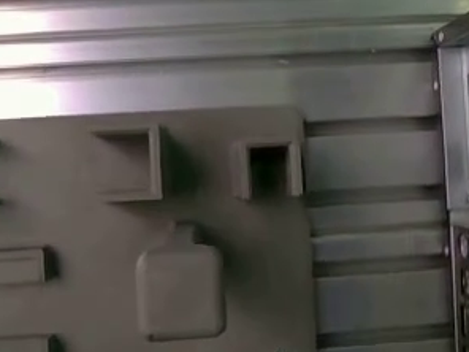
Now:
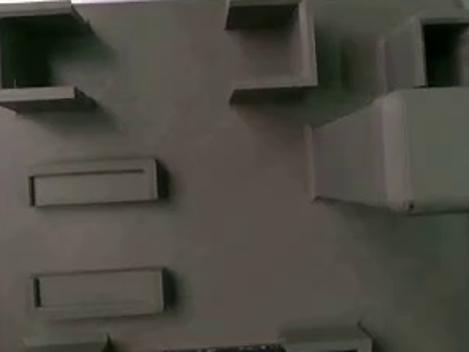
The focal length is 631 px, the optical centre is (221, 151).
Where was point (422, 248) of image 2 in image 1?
[266, 318]
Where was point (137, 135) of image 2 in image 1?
[31, 227]
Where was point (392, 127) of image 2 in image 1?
[140, 280]
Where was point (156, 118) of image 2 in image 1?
[47, 213]
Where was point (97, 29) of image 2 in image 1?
out of view
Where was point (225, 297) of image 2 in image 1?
out of view
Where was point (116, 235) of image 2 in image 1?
[15, 308]
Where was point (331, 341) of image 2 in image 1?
out of view
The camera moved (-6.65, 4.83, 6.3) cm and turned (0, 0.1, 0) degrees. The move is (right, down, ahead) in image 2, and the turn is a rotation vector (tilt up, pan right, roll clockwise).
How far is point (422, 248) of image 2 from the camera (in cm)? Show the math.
Same point in image 1: (266, 318)
Lens distortion: small
With the camera's turn undone = (266, 318) rotated by (0, -0.1, 0) degrees = (265, 318)
Shift in x = 265 - 422 = -157 px
Pixels from centre = 265 - 221 = 44 px
Depth = (focal length · move right - pixels from centre · move ahead) / shift = (631 · (-6.65) - 44 · 6.3) / (-157) = (-4196.15 - 277.2) / (-157) = -4473.35 / (-157) = 28.5 cm
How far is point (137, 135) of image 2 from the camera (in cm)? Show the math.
Same point in image 1: (31, 227)
Lens distortion: small
With the camera's turn undone = (31, 227) rotated by (0, -0.1, 0) degrees = (30, 227)
Shift in x = 30 - 137 = -107 px
Pixels from centre = 30 - 221 = -191 px
Depth = (focal length · move right - pixels from centre · move ahead) / shift = (631 · (-6.65) - (-191) · 6.3) / (-107) = (-4196.15 - (-1203.3)) / (-107) = -2992.85 / (-107) = 28.0 cm
